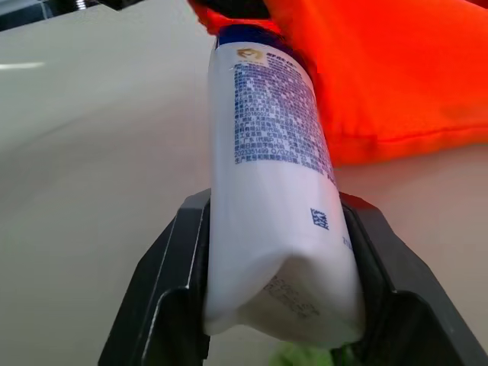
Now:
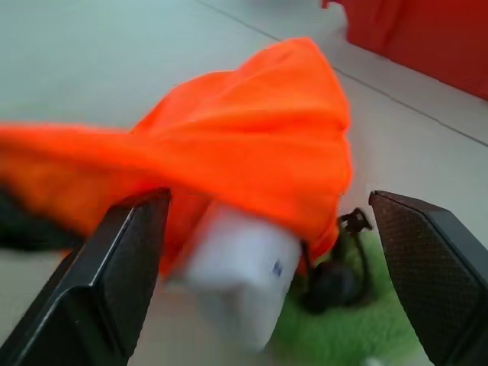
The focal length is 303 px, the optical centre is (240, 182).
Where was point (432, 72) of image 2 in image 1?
out of view
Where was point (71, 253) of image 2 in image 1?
on the gripper
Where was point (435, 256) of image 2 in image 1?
on the gripper
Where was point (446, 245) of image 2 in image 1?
on the gripper
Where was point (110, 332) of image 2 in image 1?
on the gripper
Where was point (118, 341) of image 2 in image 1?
on the gripper
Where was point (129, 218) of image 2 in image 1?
on the gripper
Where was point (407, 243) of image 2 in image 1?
on the gripper
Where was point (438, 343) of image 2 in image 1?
on the gripper
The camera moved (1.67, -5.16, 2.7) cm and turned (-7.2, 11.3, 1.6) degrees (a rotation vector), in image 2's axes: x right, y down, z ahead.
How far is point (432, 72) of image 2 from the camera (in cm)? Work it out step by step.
Same point in image 1: out of view, so can't triangulate
Depth by eye ≈ 24.3 cm
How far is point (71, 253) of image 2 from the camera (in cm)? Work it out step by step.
Same point in image 1: it moves with the camera, so can't triangulate
Depth by eye ≈ 6.3 cm
